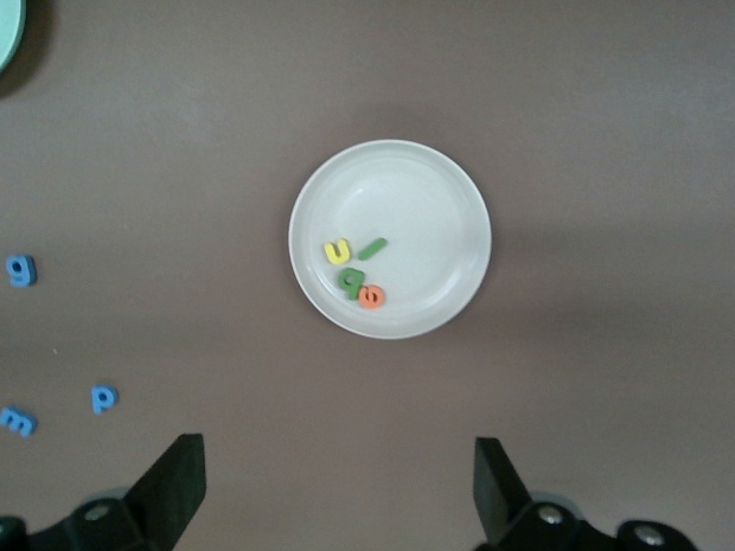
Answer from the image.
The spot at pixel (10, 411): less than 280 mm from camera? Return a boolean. False
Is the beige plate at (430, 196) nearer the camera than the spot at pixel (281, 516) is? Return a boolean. True
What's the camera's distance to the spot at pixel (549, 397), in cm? 51.2 cm.
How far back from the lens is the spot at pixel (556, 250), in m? 0.473 m.
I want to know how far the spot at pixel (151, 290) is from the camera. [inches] 19.7 in.
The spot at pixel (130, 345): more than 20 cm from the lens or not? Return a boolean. True
